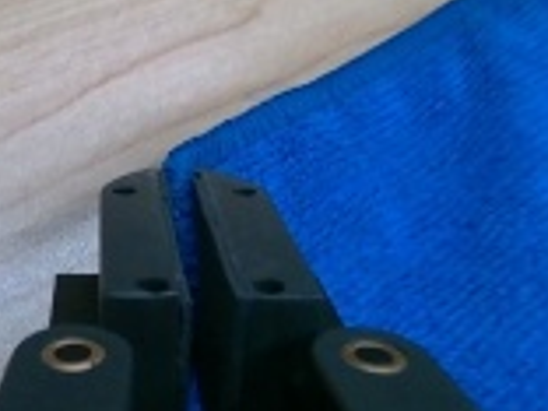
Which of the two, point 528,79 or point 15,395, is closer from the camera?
point 15,395

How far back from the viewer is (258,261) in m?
0.082

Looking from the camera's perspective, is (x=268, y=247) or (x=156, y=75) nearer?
(x=268, y=247)

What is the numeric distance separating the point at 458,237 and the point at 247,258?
5.5cm

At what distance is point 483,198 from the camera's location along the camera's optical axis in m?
0.137

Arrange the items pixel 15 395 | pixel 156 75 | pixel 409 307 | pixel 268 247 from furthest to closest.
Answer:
pixel 156 75
pixel 409 307
pixel 268 247
pixel 15 395

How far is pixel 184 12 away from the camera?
15.1 centimetres

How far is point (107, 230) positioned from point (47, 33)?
6.4cm

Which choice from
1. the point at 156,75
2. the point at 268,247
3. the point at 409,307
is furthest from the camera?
the point at 156,75

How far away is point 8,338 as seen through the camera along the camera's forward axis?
104 millimetres

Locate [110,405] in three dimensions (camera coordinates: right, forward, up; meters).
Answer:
(-0.013, 0.062, -0.017)

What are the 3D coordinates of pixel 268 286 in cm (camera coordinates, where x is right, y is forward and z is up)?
(-0.1, 7.9, -0.8)

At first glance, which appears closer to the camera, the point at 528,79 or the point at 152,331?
the point at 152,331

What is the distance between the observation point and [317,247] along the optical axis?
0.378 feet

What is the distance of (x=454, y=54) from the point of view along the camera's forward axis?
0.167 metres

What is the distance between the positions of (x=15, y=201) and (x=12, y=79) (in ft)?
0.082

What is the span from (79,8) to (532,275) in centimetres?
9.0

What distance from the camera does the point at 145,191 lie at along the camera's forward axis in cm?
9.7

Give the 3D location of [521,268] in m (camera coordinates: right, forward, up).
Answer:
(0.037, 0.129, -0.010)

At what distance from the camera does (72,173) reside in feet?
0.400

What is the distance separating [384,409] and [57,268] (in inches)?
2.46

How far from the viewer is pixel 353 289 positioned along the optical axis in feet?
0.370

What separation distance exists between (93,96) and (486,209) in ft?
0.225
